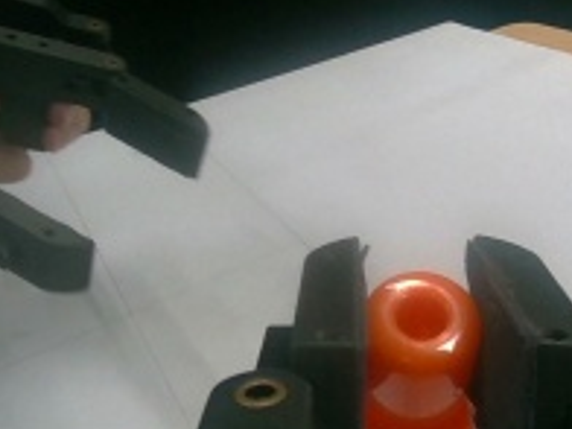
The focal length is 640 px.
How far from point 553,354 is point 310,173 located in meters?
0.332

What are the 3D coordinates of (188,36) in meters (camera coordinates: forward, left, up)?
(0.726, 0.104, 0.194)

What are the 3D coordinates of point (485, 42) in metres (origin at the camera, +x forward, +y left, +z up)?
(0.548, -0.176, 0.151)

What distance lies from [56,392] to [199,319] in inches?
2.58

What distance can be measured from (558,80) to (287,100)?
0.673 feet

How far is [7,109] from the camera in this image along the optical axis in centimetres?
24.2

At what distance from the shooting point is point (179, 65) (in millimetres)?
705

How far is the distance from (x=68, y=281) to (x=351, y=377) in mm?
140

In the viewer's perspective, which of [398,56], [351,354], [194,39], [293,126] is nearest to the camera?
[351,354]

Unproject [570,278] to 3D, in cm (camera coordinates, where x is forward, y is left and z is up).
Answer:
(26.7, -12.6, -2.8)

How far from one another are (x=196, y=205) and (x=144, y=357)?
0.127 metres

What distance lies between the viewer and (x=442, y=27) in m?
0.598

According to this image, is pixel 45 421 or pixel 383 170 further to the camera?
pixel 383 170

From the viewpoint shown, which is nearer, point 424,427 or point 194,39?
point 424,427

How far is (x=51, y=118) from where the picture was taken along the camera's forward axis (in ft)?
0.797

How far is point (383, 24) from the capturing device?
88.1 centimetres

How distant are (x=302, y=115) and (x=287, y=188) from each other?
108 mm

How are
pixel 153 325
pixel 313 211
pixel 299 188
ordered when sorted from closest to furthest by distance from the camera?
pixel 153 325
pixel 313 211
pixel 299 188

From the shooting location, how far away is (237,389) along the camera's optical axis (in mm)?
66

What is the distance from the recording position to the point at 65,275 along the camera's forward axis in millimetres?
189

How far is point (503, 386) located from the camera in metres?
0.075

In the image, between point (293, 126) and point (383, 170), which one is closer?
point (383, 170)

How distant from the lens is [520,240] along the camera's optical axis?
0.298m
